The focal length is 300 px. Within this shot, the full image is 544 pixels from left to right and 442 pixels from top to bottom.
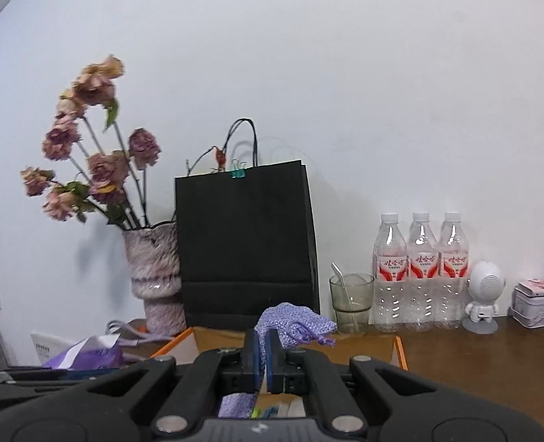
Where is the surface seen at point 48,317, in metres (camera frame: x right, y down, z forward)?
(-0.856, 0.335, 0.867)

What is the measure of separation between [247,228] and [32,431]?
474 mm

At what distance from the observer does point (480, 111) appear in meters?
0.466

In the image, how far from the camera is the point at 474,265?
498mm

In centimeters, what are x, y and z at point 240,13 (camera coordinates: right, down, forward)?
(-6.5, -48.5, 57.0)

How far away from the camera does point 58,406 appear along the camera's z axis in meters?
0.046

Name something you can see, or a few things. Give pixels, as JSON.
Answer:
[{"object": "purple pouch", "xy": [294, 325]}]

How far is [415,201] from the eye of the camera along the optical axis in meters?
0.527

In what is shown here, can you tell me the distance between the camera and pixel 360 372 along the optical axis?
0.075 metres

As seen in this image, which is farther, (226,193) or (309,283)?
(226,193)

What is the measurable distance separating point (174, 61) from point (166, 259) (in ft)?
1.545

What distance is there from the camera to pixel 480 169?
48.1 cm

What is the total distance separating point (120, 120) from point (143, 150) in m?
0.309

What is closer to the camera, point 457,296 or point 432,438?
point 432,438

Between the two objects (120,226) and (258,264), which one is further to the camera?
(120,226)

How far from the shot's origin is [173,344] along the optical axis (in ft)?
1.307

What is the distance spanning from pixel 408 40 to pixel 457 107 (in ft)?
0.551

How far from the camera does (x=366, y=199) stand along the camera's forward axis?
553 mm
